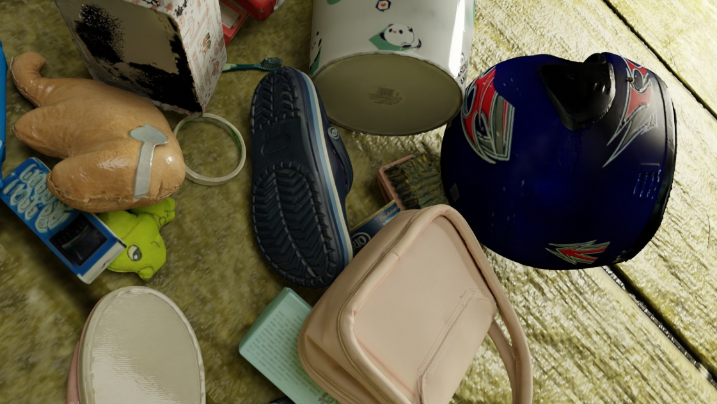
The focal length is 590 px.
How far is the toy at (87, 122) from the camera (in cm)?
57.2
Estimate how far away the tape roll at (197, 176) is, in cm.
65.6
